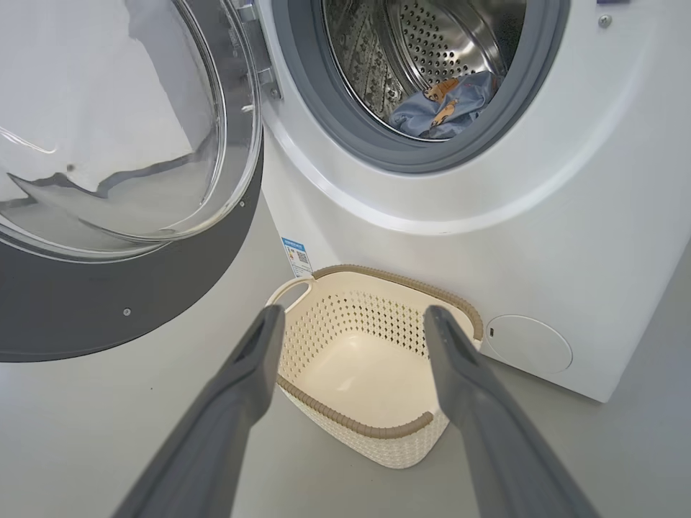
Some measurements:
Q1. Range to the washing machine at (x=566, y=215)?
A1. 0.320 m

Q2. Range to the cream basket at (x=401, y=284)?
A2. 0.509 m

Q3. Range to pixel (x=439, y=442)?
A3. 0.441 m

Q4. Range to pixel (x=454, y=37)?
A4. 0.611 m

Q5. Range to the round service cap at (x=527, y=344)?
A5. 0.441 m

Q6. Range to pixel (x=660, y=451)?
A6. 0.386 m

